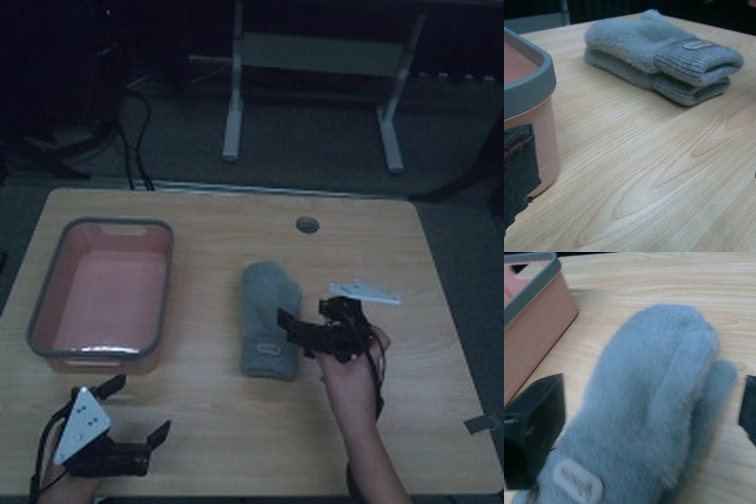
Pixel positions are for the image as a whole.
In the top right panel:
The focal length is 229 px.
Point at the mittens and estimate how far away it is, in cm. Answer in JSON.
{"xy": [662, 55], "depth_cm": 25.0}
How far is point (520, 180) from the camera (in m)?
0.08
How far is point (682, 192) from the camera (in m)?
0.17
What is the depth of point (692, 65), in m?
0.23
